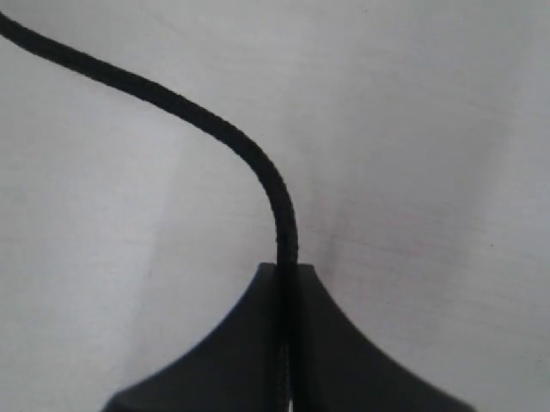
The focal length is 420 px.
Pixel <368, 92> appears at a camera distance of 18.1 cm.
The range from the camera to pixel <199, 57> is 17.9 cm.
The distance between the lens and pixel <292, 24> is 18.0 cm.
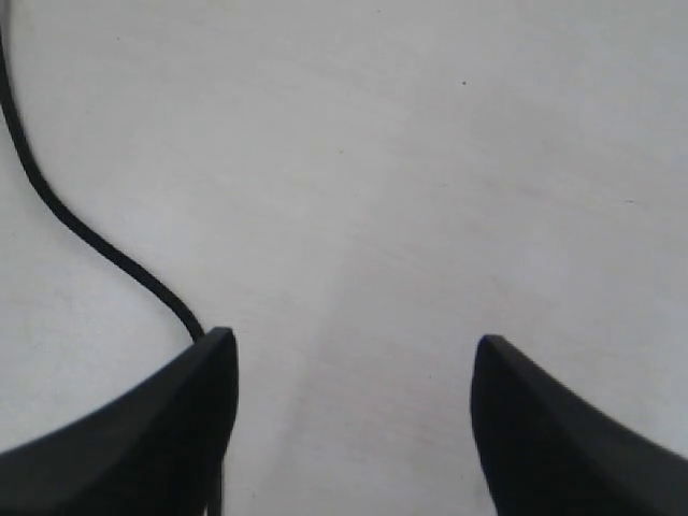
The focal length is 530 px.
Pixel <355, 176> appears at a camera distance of 30.5 cm.
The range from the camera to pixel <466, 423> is 28.9 cm.
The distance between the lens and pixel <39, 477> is 6.0 cm.
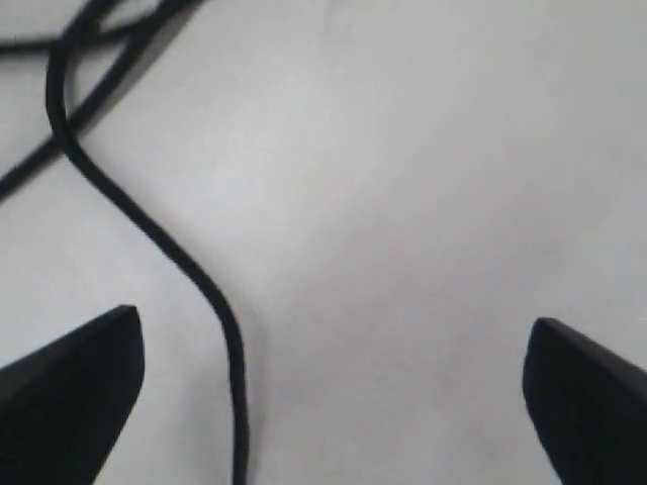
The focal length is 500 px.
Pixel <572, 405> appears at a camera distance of 10.1 cm.
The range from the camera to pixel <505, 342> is 21.8 cm.
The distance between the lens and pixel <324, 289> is 21.5 cm.
